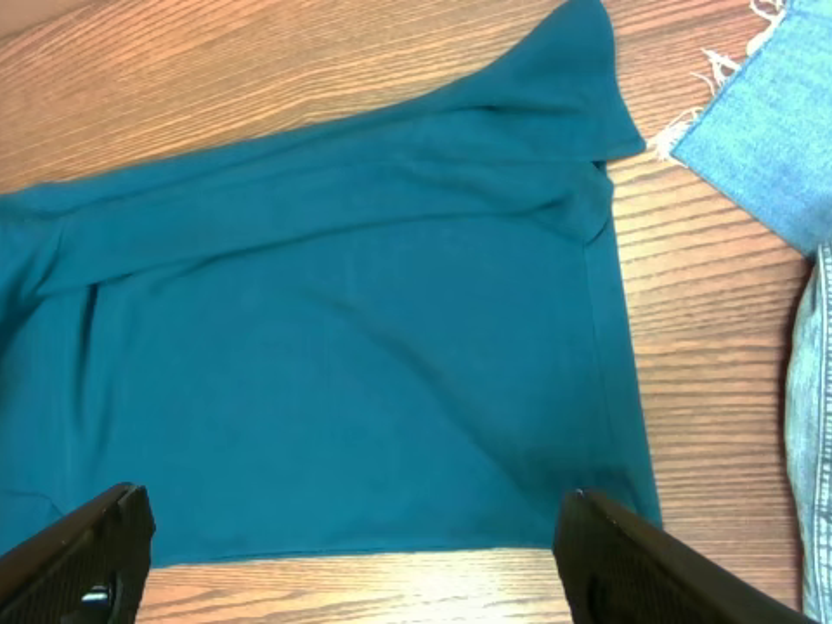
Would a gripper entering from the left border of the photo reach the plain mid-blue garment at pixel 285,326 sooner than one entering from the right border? Yes.
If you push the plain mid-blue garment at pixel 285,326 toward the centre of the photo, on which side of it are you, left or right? Left.
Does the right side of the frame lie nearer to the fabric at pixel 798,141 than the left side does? Yes.
